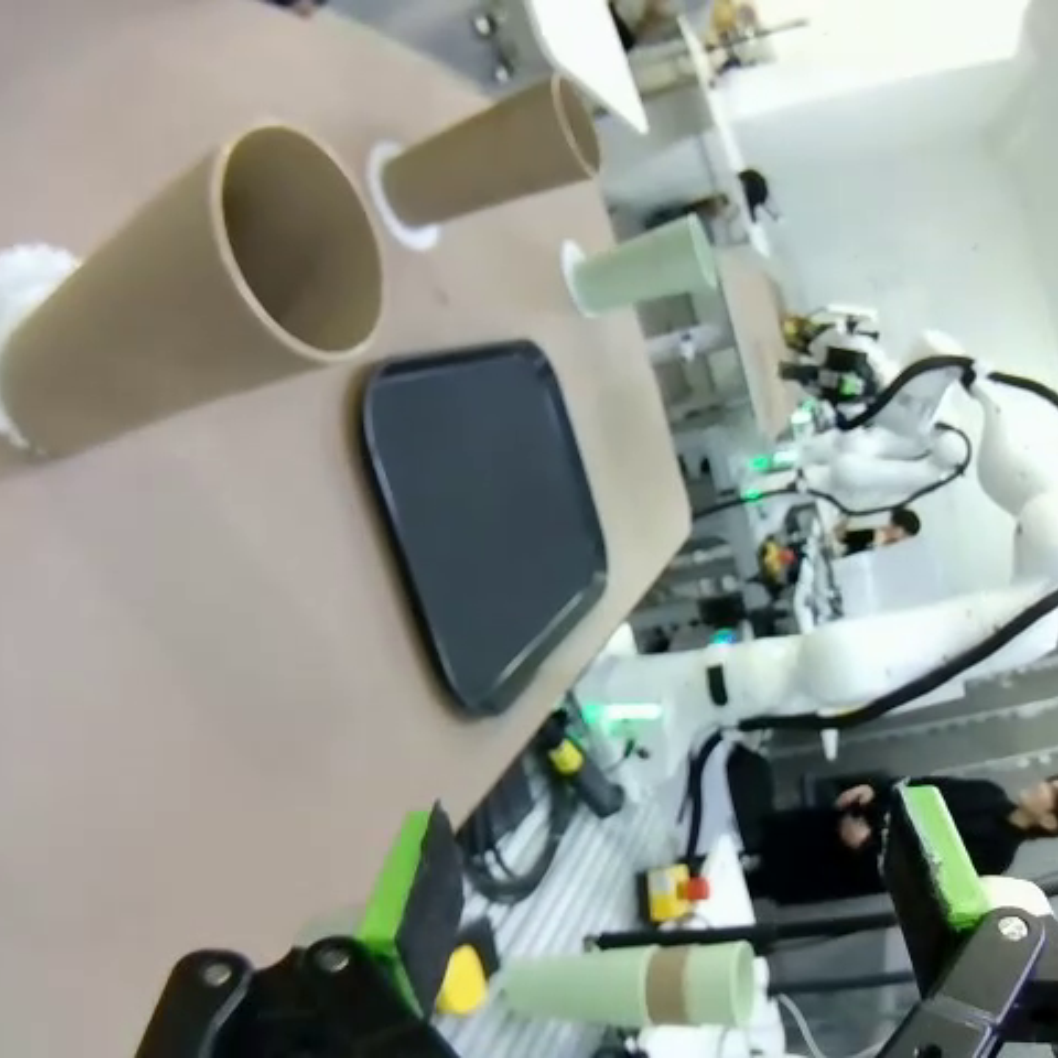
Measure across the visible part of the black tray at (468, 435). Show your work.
True size ≈ 26.2 cm
Edge pixels: (440, 352), (537, 666)
Apparent size = √((537 - 440)² + (666 - 352)²) = 329 px
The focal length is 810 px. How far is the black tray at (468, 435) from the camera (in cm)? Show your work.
Distance = focal length · true size / apparent size = 810 · 26.2 / 329 = 64.5 cm
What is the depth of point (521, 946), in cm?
79.7
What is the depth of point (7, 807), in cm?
23.4
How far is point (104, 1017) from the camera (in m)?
0.24
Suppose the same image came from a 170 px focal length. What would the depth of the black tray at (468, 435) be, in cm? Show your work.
Distance = focal length · true size / apparent size = 170 · 26.2 / 329 = 13.5 cm
